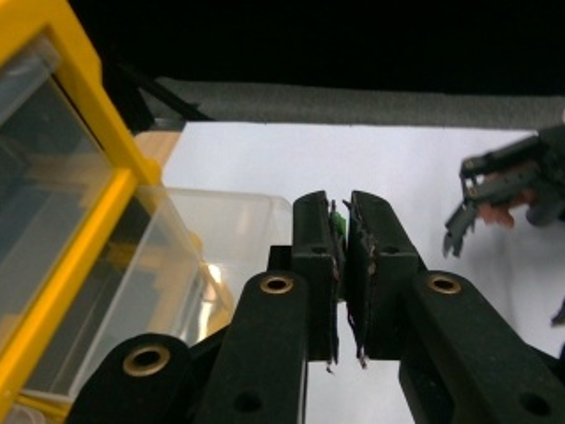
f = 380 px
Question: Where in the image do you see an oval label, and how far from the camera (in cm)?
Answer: I can't see the oval label here.

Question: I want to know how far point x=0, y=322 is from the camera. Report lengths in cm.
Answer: 16.2 centimetres

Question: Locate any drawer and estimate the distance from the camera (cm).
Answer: x=223, y=234, 25.6 centimetres

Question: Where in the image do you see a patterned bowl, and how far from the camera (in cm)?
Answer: The camera can't see the patterned bowl from here.

